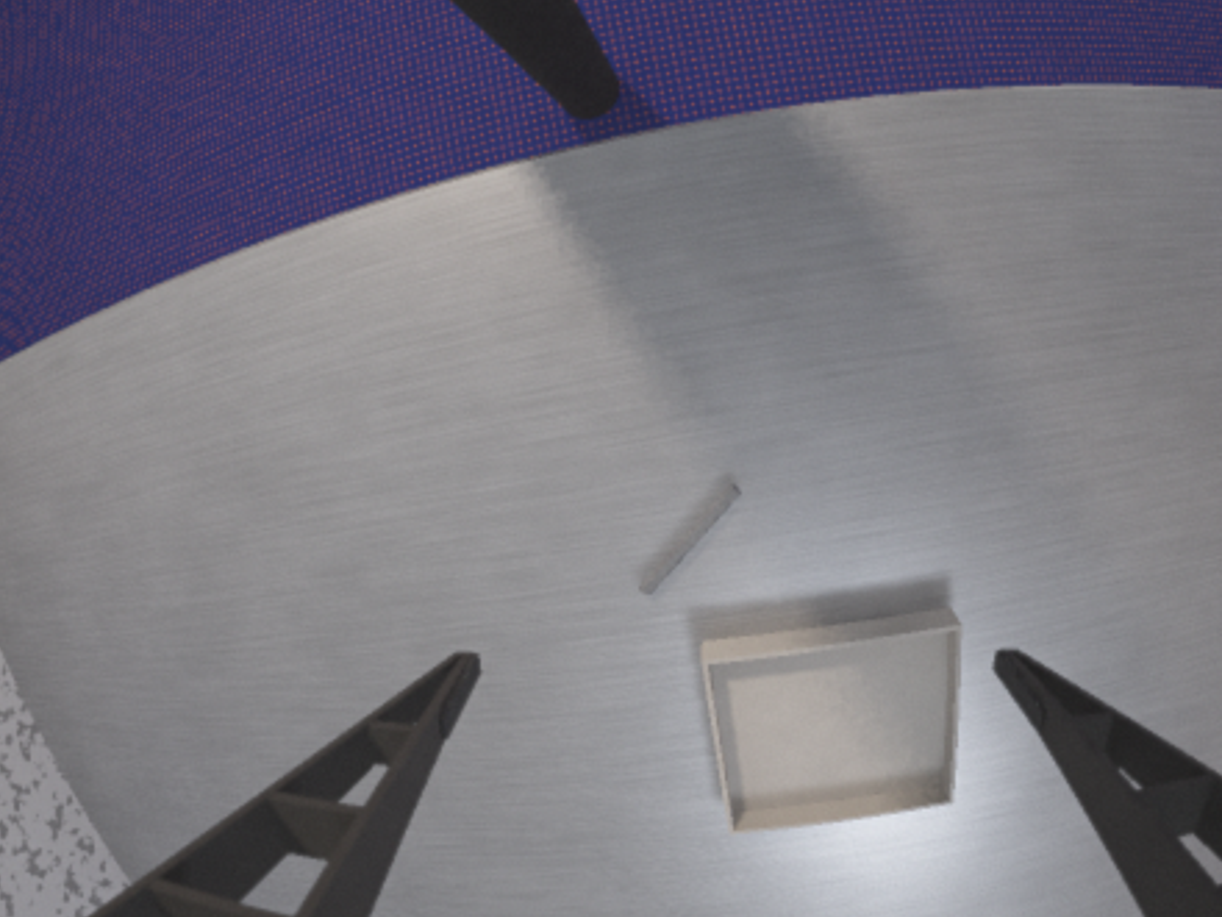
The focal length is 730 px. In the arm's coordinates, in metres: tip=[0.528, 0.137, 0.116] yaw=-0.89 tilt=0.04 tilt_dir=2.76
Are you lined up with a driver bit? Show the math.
Driver bit: at (690, 540)
Going straight down, the gripper lands at: (727, 424)
Gap right in the image ≈ -0.017 m
Gap up in the image ≈ -0.053 m
Image right, in the arm's axes = (cos(yaw), sin(yaw)) = (cos(-0.89), sin(-0.89)) = (0.629, -0.777)
Image up, in the arm's axes = (-sin(yaw), cos(yaw)) = (0.777, 0.629)
Move = gap right × image right + gap up × image up = -0.017 × (0.629, -0.777) + (-0.053) × (0.777, 0.629) = (-0.052, -0.020) m
Goal = tip + move = (0.528, 0.137) + (-0.052, -0.020) = (0.476, 0.117) m
Distance to move = √((-0.052)² + (-0.020)²) = 0.056 m
Lined up (within 0.02 m)? 0.056 ≥ 0.02, so no
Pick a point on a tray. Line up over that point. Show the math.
Tray: at (837, 721)
Going straight down, the gripper lands at: (727, 424)
Gap right in the image ≈ 0.060 m
Gap up in the image ≈ -0.155 m
Image right, in the arm's axes = (cos(yaw), sin(yaw)) = (cos(-0.89), sin(-0.89)) = (0.629, -0.777)
Image up, in the arm's axes = (-sin(yaw), cos(yaw)) = (0.777, 0.629)
Move = gap right × image right + gap up × image up = 0.060 × (0.629, -0.777) + (-0.155) × (0.777, 0.629) = (-0.083, -0.144) m
Goal = tip + move = (0.528, 0.137) + (-0.083, -0.144) = (0.445, -0.007) m
Distance to move = √((-0.083)² + (-0.144)²) = 0.166 m
Already lined up (within 0.02 m)? 0.166 ≥ 0.02, so no
